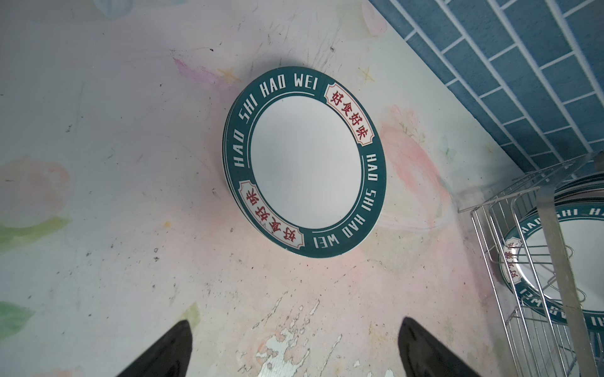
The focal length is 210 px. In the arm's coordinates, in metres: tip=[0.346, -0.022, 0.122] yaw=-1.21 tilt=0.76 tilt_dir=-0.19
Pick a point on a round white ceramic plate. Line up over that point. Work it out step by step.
Round white ceramic plate: at (305, 164)
Spot straight below the gripper: (236, 284)
Error right in the image: about 0.069 m
Error up in the image: about 0.115 m
Image right, in the arm's axes = (cos(yaw), sin(yaw)) = (cos(-1.21), sin(-1.21)) = (0.353, -0.936)
Image up, in the arm's axes = (-sin(yaw), cos(yaw)) = (0.936, 0.353)
Move = error right * image right + error up * image up = 0.069 * (0.353, -0.936) + 0.115 * (0.936, 0.353) = (0.132, -0.024) m
Target = tip + move = (0.346, -0.022) + (0.132, -0.024) = (0.478, -0.046) m
Distance to move = sqrt(0.132^2 + (-0.024)^2) = 0.134 m
Lined up to begin with (within 0.02 m)? 0.134 >= 0.02, so no
